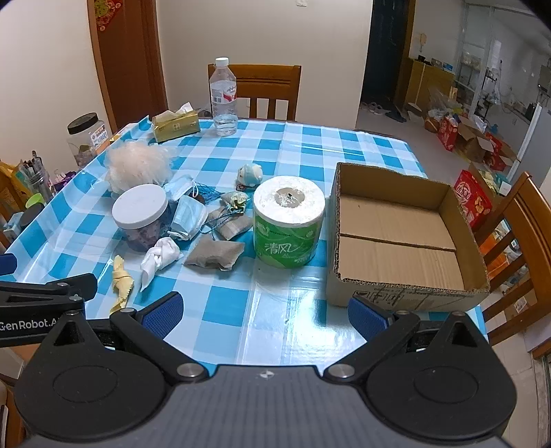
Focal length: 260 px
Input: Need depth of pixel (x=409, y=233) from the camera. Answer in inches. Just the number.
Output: 16.4
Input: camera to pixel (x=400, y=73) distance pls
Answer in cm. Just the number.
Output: 290.6
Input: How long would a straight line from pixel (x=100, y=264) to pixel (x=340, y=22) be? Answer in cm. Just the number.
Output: 220.9
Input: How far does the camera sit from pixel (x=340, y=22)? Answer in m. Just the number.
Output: 1.433
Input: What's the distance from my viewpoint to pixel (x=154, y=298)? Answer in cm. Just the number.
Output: 34.4
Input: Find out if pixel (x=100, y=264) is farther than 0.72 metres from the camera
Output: no
